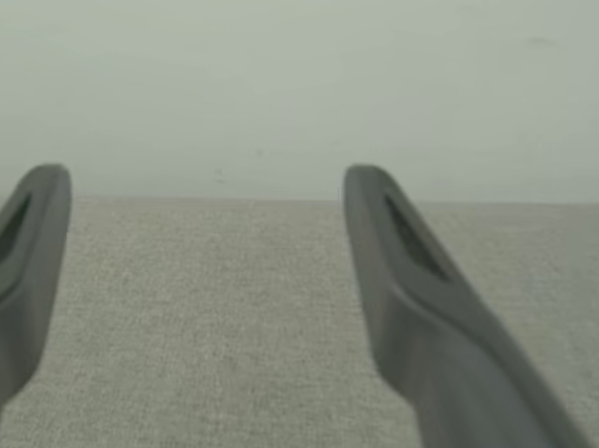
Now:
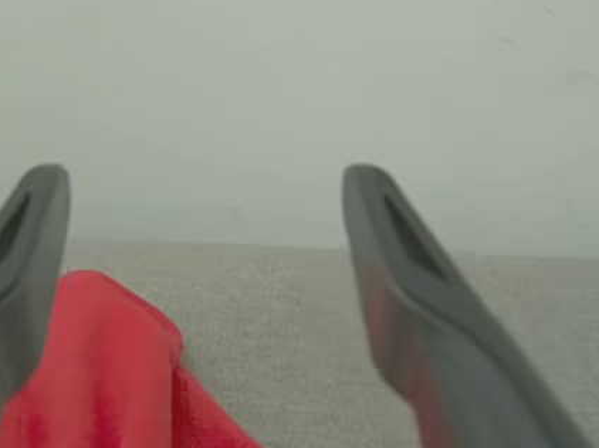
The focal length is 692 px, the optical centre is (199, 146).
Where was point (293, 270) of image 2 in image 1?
[268, 216]
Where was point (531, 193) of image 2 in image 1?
[492, 149]
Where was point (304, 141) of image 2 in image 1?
[280, 104]
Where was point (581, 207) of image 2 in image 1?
[538, 162]
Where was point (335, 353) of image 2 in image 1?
[305, 282]
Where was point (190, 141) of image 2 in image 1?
[173, 106]
